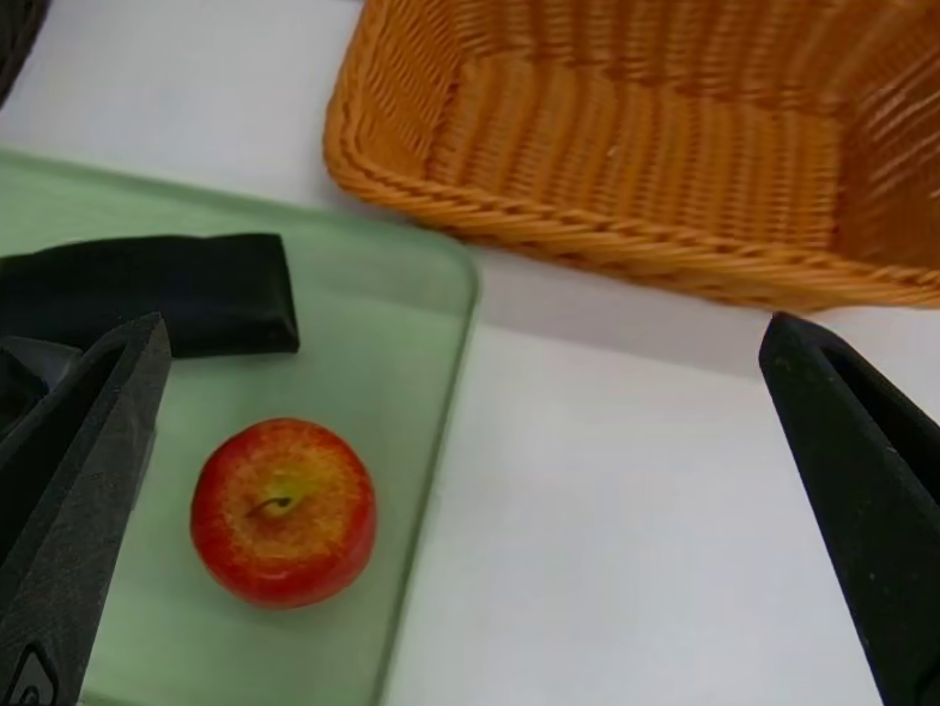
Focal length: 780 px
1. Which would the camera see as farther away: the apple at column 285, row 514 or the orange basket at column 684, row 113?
orange basket
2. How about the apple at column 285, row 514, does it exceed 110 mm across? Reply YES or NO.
NO
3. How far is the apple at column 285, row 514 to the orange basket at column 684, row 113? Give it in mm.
322
